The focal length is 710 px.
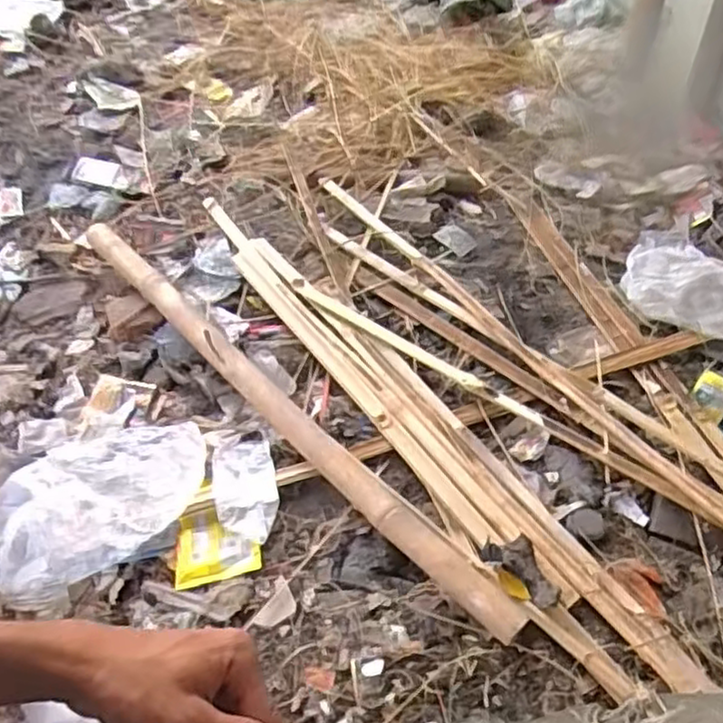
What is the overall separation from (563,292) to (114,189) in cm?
78.3

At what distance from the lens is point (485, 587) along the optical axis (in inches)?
29.56

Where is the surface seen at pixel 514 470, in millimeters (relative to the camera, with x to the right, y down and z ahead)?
(200, 143, 894)

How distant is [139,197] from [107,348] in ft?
1.080

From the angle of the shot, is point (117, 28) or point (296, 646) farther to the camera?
point (117, 28)

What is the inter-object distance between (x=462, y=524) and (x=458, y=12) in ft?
4.090

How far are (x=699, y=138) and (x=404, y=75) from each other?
585 millimetres

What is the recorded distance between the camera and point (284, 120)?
139.9cm

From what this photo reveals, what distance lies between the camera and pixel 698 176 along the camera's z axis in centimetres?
124.6

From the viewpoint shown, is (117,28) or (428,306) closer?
(428,306)

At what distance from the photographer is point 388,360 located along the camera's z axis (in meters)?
1.000

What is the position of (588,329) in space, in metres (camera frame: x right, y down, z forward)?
(0.348, -0.048, 1.050)

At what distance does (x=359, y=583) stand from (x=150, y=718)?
0.453 metres

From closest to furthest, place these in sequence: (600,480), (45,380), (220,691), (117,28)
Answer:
(220,691), (600,480), (45,380), (117,28)

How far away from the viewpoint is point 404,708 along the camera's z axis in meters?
0.729

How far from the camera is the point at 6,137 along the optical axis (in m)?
1.403

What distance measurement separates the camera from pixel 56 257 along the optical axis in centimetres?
119.5

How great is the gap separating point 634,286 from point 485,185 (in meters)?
0.337

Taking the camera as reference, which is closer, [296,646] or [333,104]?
[296,646]

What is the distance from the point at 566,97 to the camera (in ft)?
4.797

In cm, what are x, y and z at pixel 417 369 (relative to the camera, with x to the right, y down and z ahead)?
(8.4, 1.3, 101.8)

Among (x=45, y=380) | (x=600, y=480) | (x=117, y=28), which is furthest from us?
(x=117, y=28)

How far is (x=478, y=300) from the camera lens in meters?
1.102
